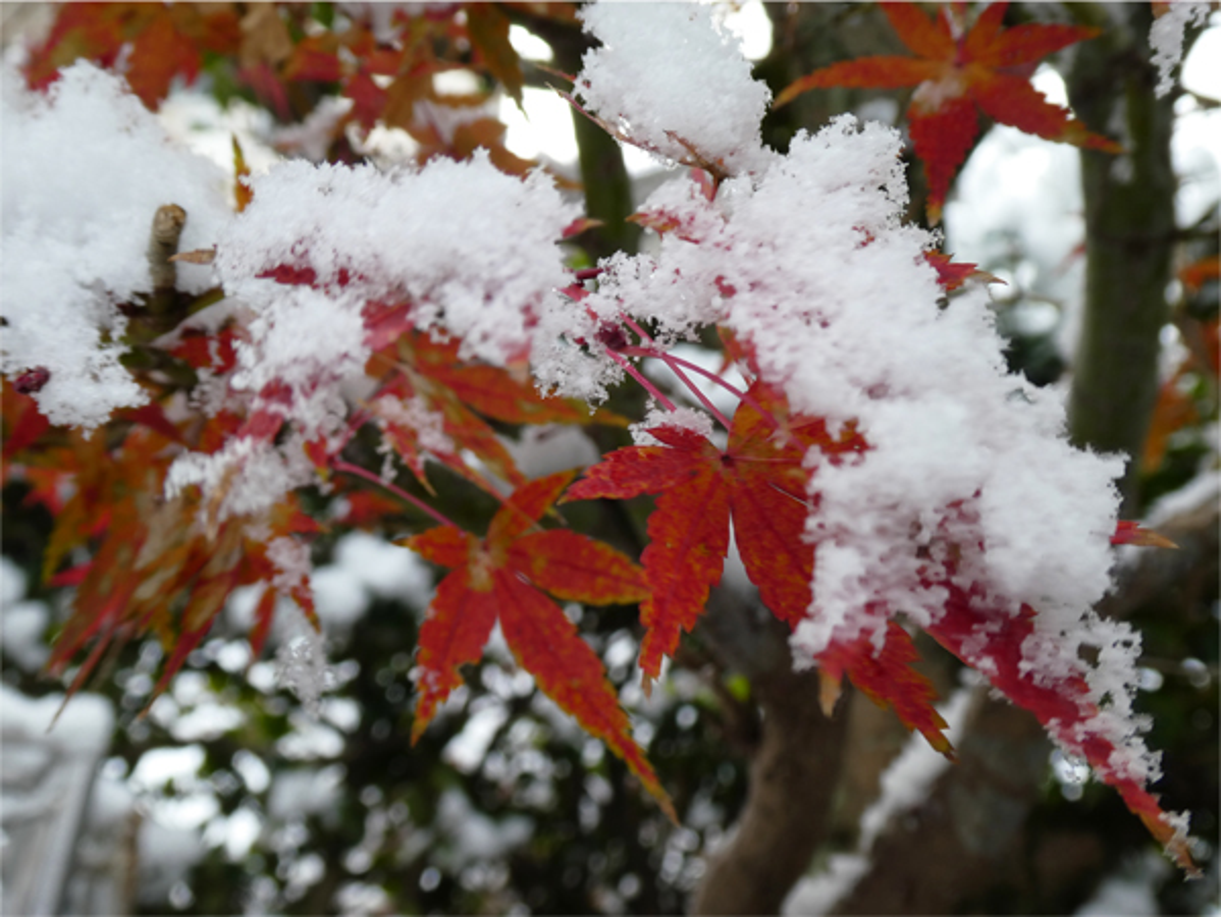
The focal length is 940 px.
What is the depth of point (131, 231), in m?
0.158
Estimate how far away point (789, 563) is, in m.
0.128
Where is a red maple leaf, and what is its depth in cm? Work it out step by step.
Position in the image: (757, 534)
Endpoints: (651, 433), (948, 750)
Size in pixels = √((948 - 651)² + (750 - 433)²) = 434 px
Actual size ≈ 6.0 cm
Distance = focal length × actual size / size in pixels = 940 × 6.0 / 434 = 13.0 cm
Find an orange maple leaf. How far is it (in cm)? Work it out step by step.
Position in the image: (526, 614)
Endpoints: (457, 528), (673, 818)
Size in pixels = √((673 - 457)² + (818 - 528)²) = 362 px
Actual size ≈ 6.6 cm
Distance = focal length × actual size / size in pixels = 940 × 6.6 / 362 = 17.1 cm
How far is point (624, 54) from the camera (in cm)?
14.0
